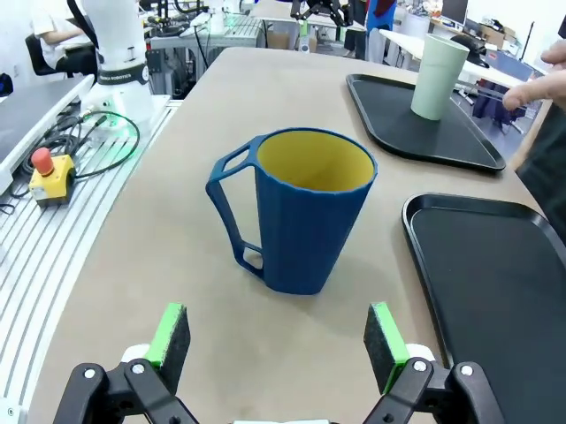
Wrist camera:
[request] At what distance from the camera does the blue cup at pixel (305, 221) appear? No need to be exact. Don't use digits.
[reply] Nineteen centimetres.
[request] Where along the depth axis is the worktop at pixel (159, 221), counting from the camera? No need to be exact. Don't use digits.
[reply] Thirty-one centimetres.
[request] Depth reading at the spot at (523, 217)? No need to be exact. Don't use digits.
[reply] Thirty-seven centimetres.
[request] Pick the farther one: the spot at (409, 239) or the spot at (207, 391).
[reply] The spot at (409, 239).
[request] I need the actual distance from the blue cup at pixel (305, 221) to the worktop at pixel (159, 221), not the on-screen one. No need to be exact. Don't use digits.
[reply] Eighteen centimetres.
[request] Estimate the real-world distance between the spot at (475, 120) and the spot at (244, 347). No need to be exact. Don't use digits.
[reply] Three hundred fifty-nine centimetres.
[request] Check whether the distance from the camera to the spot at (155, 23) is below 75 centimetres. (Y/N)
[reply] N.
